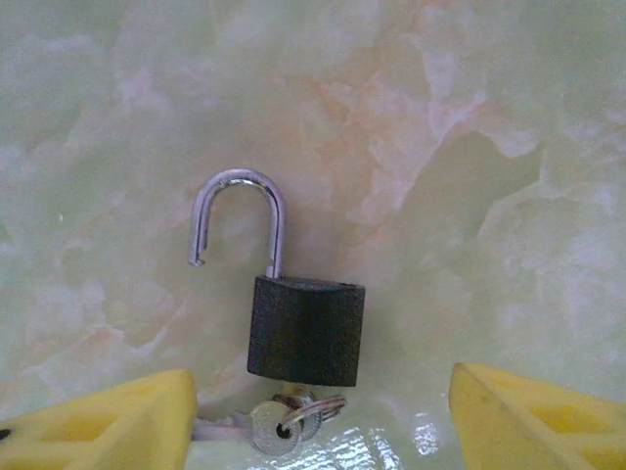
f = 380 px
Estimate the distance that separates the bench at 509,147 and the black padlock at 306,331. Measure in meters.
0.085 meters.

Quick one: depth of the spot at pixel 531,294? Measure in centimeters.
12.0 centimeters.

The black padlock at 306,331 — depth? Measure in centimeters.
10.5 centimeters.

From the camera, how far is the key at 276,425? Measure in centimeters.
11.0 centimeters.

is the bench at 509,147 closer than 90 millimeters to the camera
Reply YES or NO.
NO.

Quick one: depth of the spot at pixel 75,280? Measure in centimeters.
11.7 centimeters.

